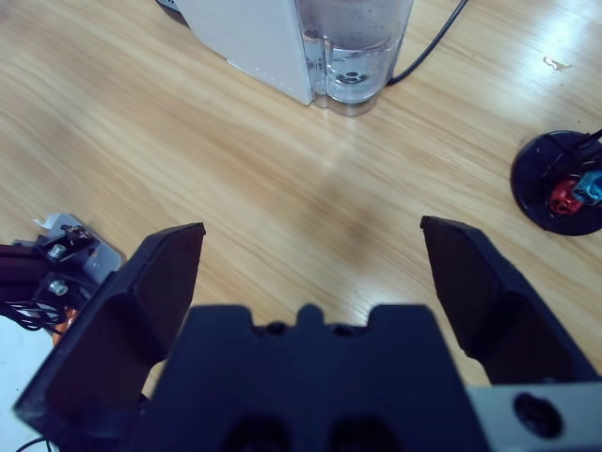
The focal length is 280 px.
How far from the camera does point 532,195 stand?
0.28m

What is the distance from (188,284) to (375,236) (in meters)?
0.23

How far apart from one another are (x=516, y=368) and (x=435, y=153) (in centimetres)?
28.2

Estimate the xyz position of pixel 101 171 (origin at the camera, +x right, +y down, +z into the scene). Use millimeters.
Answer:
(-266, -86, 356)

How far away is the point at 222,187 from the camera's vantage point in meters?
0.33

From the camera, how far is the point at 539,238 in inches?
11.18

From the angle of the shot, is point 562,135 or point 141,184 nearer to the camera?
point 562,135

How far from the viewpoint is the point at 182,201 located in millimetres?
337

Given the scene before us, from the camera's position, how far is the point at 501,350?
0.08 metres

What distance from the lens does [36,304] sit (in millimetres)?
294

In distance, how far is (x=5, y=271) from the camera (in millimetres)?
257

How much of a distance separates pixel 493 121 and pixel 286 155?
9.13 inches

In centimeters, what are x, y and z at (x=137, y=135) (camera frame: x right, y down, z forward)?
(-21.9, -13.3, 35.6)

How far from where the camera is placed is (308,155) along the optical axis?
12.80 inches

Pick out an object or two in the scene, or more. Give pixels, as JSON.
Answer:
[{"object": "black cable", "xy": [433, 42]}]

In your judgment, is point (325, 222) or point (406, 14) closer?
point (406, 14)

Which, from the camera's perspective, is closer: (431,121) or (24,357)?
(431,121)

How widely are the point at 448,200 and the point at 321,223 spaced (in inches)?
5.45
